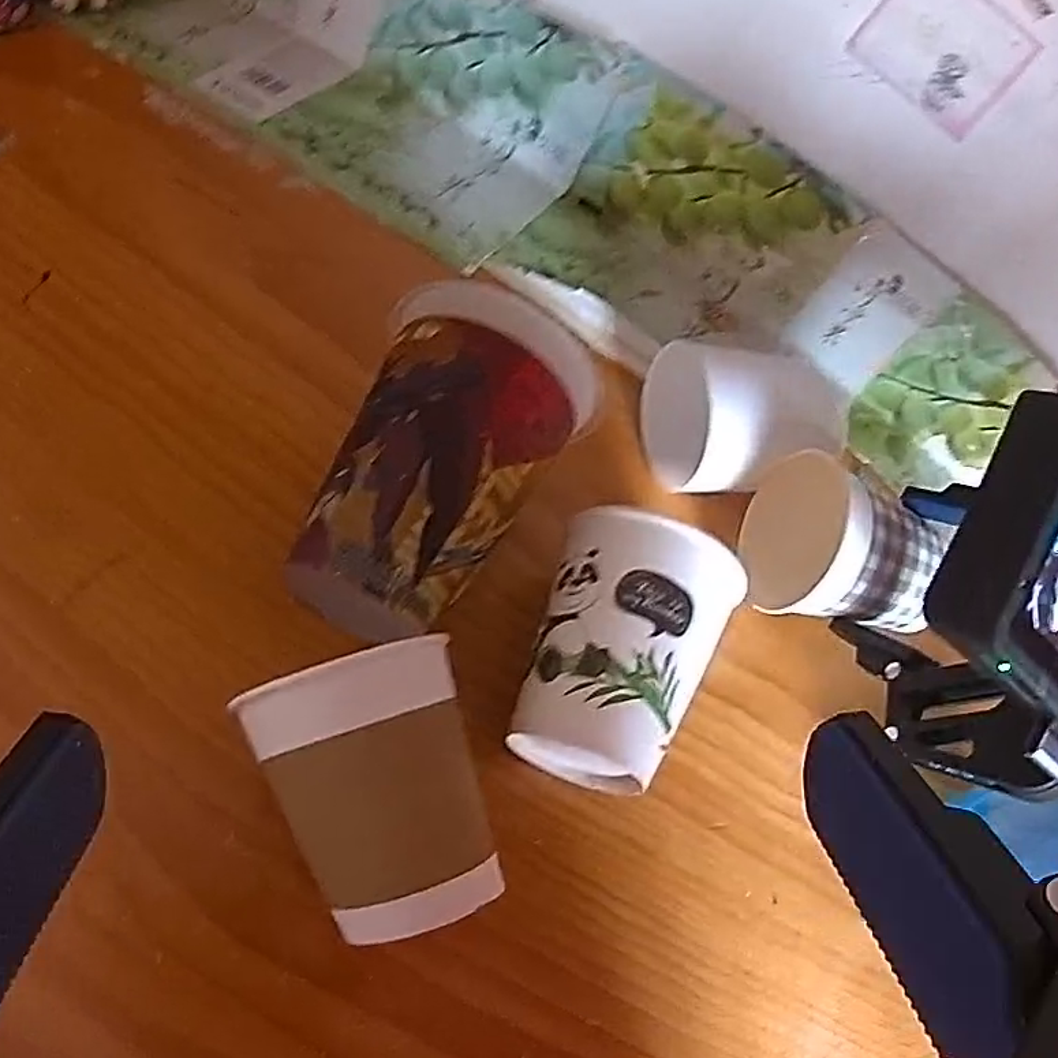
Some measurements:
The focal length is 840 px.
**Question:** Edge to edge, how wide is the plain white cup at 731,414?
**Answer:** 6.4cm

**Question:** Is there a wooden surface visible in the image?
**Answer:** Yes, a wooden surface is visible.

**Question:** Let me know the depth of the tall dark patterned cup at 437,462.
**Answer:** 27.1cm

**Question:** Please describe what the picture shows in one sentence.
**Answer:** The picture shows five cups of various designs lying on a wooden surface between the dark jaws of a gripper, with printed material featuring green fruit imagery in the background.

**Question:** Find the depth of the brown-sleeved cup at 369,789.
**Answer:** 22.0cm

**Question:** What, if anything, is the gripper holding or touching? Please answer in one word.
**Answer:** Nothing

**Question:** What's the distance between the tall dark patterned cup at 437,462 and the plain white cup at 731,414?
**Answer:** 14.4cm

